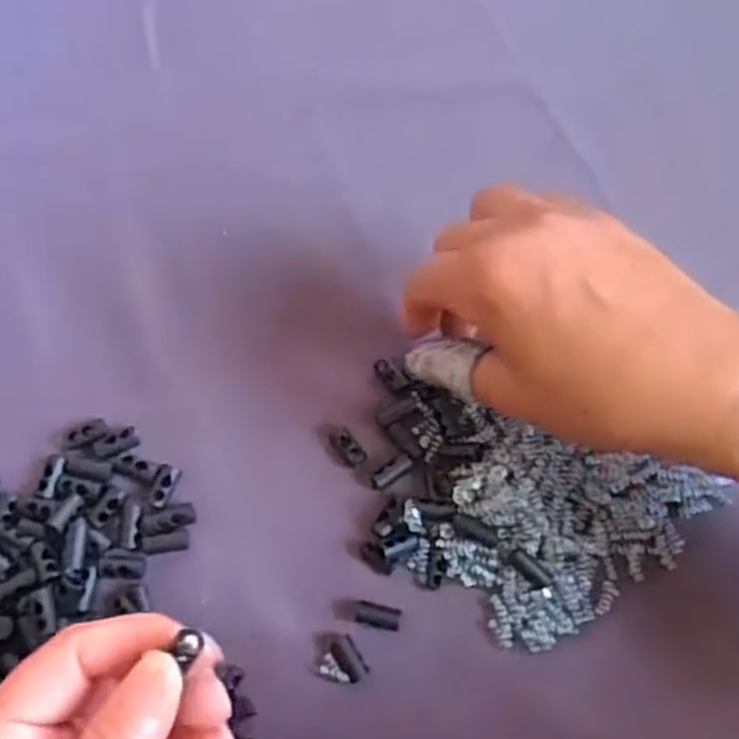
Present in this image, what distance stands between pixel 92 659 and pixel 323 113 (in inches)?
11.21

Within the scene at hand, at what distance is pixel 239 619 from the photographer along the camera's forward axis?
0.323 meters

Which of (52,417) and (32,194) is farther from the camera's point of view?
(32,194)

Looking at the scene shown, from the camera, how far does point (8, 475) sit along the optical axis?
1.109 feet

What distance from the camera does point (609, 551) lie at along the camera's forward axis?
1.096 ft

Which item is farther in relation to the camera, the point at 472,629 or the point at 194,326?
the point at 194,326

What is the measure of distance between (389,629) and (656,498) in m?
0.127

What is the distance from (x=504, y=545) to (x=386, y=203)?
0.176 metres

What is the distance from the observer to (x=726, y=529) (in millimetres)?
343

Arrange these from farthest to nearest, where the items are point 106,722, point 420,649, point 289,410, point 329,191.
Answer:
point 329,191, point 289,410, point 420,649, point 106,722

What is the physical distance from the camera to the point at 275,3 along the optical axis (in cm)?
41.5

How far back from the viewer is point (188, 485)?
34.0 cm

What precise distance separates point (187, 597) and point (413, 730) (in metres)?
0.105

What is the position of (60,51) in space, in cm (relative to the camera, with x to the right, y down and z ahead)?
(-16.0, -16.4, 41.0)

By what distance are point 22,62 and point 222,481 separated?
0.802 ft

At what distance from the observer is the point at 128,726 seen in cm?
22.0

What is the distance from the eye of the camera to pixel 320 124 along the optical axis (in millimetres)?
407

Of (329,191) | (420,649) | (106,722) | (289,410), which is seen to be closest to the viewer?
(106,722)

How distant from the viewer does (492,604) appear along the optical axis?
0.329 m

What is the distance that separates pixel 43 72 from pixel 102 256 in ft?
0.365

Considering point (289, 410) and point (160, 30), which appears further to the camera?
point (160, 30)

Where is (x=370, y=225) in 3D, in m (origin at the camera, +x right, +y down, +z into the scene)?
(0.000, -0.071, 0.388)

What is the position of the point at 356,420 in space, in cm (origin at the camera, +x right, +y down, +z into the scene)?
(-0.6, 2.3, 35.2)
